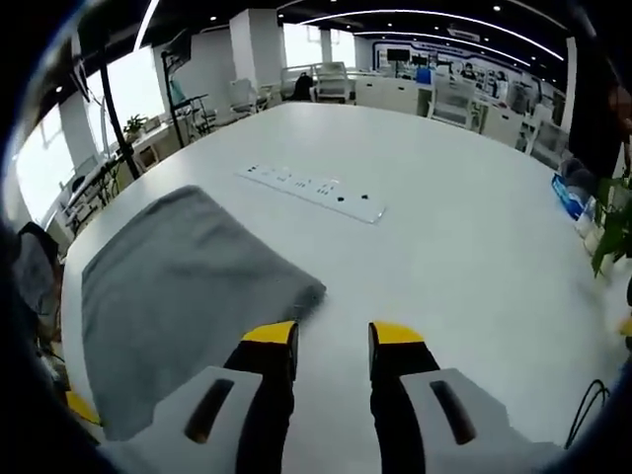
(1) Which has the larger depth value, point <156, 220> or point <450, 88>?
Solution: point <450, 88>
(2) Is point <317, 155> nearer the camera than point <222, 98>, or is it the reverse?
Solution: point <317, 155>
(3) What is the distance between the camera and point <473, 178>? (in centimetres) Roughly is fine. Leave out the unit.
Solution: 32
(4) Can you tell how far point <346, 375> is from the camera? (in centimetres) Roughly is fine. Leave out the unit.
Solution: 13
(5) distance point <392, 155> and point <156, 220>
(in centimetres) Roughly is fine. Leave out the unit.
Solution: 48
(6) what is distance of point <392, 155> to the camera
(in centimetres) Roughly is fine. Leave out the unit.
Solution: 38
